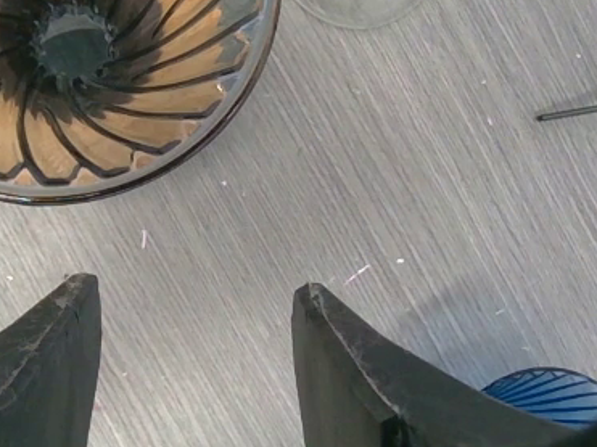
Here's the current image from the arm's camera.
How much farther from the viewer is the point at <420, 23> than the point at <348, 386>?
11.5 inches
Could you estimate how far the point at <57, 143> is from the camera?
6.8 inches
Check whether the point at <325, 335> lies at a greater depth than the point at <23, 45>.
no
